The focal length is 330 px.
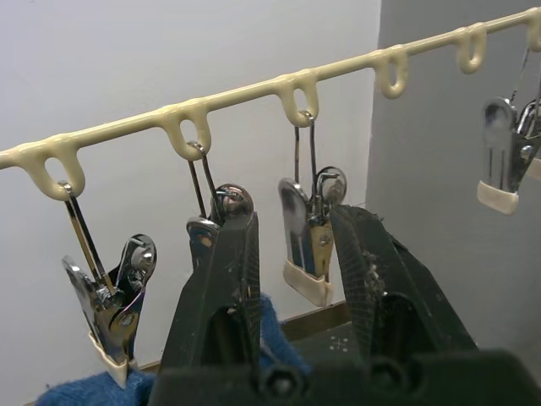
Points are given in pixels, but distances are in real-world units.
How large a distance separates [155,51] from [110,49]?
0.236 ft

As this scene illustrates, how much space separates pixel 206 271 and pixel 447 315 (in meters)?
0.050

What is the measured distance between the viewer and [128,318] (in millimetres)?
161

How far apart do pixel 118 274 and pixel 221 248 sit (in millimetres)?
103

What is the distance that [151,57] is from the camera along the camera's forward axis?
1.851 feet

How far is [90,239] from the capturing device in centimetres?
16.2

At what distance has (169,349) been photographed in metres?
0.061

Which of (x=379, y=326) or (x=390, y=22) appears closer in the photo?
(x=379, y=326)

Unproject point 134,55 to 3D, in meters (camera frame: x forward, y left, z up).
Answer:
(0.555, 0.232, 0.248)

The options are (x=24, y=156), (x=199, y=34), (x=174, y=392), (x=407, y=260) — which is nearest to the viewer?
(x=174, y=392)

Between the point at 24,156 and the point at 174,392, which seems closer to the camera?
the point at 174,392

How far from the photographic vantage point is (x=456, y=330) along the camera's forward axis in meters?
0.061

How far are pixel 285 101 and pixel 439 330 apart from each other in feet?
0.444

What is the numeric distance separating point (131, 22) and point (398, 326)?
2.031 feet

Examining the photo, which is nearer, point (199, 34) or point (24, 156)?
point (24, 156)

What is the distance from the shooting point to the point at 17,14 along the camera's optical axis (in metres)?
0.486

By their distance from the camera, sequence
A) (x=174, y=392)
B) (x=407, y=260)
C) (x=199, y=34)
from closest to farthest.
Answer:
(x=174, y=392), (x=407, y=260), (x=199, y=34)

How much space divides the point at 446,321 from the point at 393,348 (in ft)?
0.041

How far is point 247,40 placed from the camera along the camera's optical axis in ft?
1.969

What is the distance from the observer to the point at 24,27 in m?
0.493

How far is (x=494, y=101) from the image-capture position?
185 millimetres

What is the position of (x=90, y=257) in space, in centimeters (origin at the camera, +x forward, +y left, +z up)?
(16.3, 9.0, -2.7)

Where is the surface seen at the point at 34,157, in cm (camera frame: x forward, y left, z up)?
(12.6, 9.2, 1.7)
